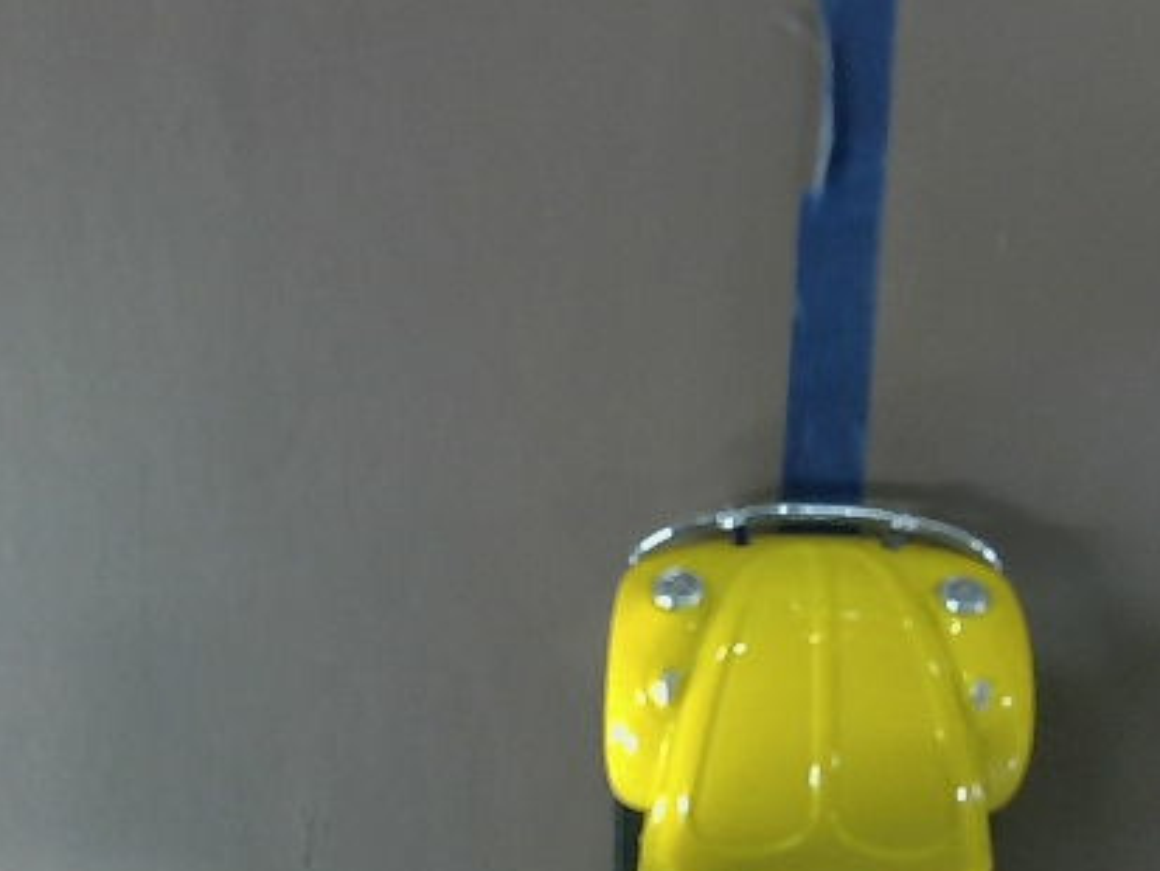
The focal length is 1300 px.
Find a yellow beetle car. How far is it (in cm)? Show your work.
Position in the image: (818, 703)
Endpoints: (638, 842), (990, 842)
Apparent size = 990 - 638 = 352 px
Real size: about 3.4 cm
Depth = focal length * real size / apparent size = 1300 * 3.4 / 352 = 12.6 cm
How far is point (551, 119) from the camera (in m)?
0.155
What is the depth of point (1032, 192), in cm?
15.6
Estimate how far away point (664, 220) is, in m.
0.157
